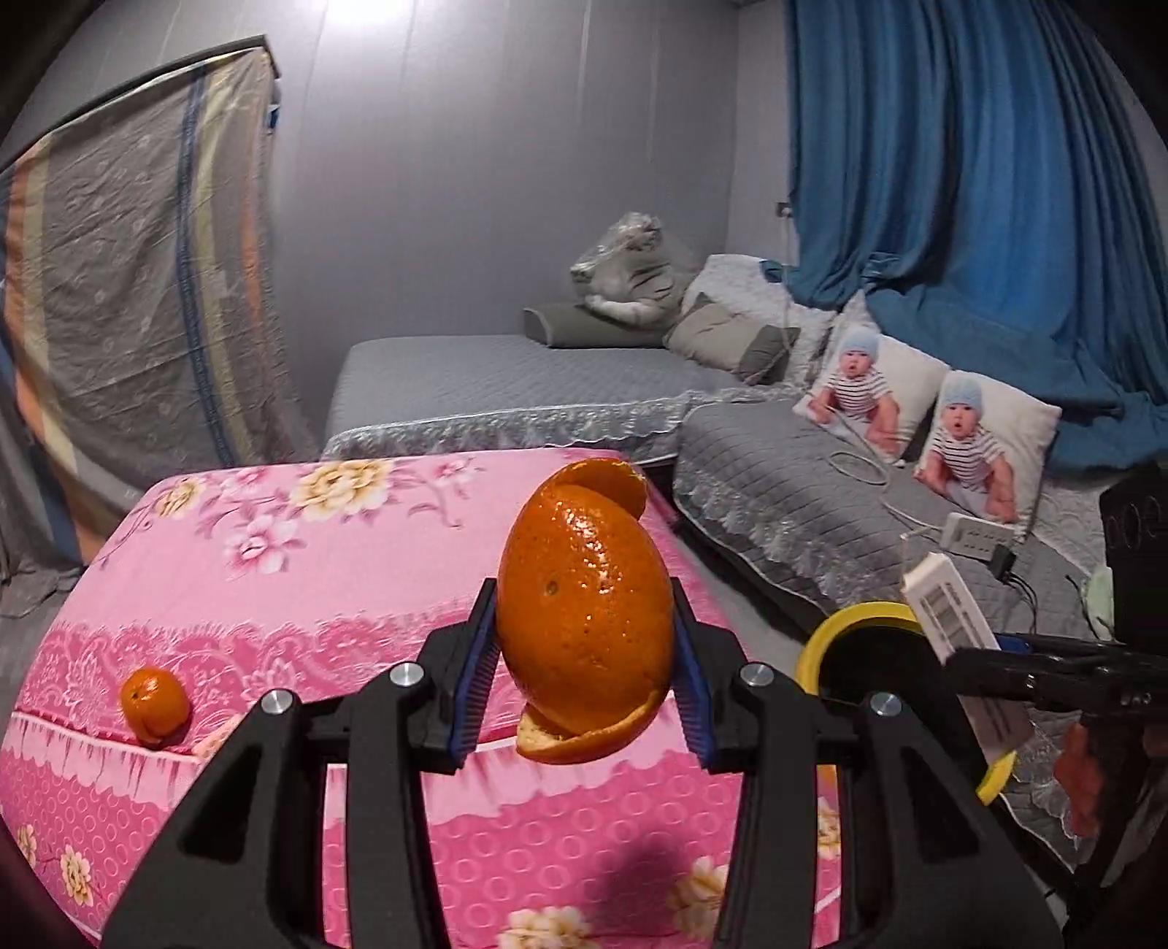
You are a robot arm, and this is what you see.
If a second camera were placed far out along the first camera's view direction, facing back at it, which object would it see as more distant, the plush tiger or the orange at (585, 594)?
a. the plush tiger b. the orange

b

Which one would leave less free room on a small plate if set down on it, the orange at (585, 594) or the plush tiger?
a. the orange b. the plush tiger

b

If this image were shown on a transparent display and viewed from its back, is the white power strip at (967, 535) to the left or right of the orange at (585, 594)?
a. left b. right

a

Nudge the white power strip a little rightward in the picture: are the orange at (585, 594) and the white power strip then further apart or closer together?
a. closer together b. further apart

b

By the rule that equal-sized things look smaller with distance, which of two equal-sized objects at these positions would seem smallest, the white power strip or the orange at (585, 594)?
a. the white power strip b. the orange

a

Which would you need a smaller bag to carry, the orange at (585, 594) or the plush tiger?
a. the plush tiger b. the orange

b

